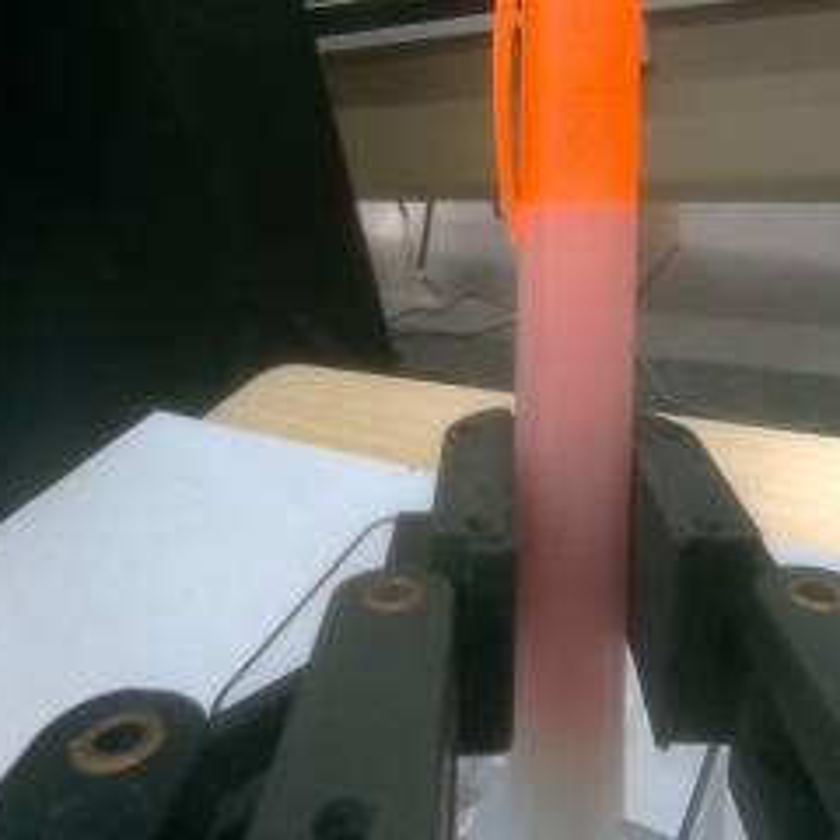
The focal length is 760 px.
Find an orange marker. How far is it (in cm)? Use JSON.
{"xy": [572, 201], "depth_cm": 8.8}
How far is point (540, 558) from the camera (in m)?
0.09
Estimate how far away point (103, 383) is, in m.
1.04
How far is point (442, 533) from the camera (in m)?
0.07
